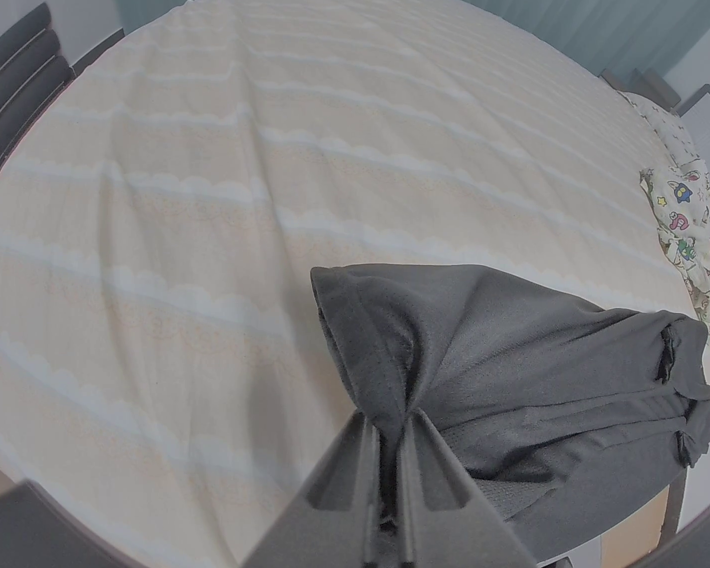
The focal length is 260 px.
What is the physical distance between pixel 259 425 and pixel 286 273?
0.08 metres

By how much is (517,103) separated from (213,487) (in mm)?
524

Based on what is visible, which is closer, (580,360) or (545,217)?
(580,360)

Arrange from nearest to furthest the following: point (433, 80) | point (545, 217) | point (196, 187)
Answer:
point (196, 187) → point (545, 217) → point (433, 80)

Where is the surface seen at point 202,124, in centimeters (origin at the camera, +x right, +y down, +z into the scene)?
(-13.1, -13.1, 18.1)

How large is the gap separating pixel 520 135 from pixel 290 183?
28.7 centimetres

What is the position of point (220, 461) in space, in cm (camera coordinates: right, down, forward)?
(-7.1, 9.0, 11.2)

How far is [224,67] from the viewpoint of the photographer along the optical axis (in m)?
0.21

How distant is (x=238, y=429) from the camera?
11.9 cm

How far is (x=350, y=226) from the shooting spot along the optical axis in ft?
0.56

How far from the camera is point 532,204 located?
0.699ft

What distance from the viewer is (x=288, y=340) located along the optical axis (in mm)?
138

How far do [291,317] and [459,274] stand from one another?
11.2cm

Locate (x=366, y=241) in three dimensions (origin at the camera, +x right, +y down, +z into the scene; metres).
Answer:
(0.007, -0.028, 0.167)

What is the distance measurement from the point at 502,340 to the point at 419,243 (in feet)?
0.30

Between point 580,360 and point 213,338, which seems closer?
point 213,338

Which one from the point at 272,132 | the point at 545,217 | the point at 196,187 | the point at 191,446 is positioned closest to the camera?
the point at 191,446

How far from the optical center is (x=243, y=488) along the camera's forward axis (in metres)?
0.11

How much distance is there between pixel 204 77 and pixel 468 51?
1.436ft

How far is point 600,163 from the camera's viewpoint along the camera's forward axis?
0.29m

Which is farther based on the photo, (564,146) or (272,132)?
(564,146)

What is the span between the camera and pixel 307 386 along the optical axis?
0.13 metres

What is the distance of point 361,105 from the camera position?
21.8 cm
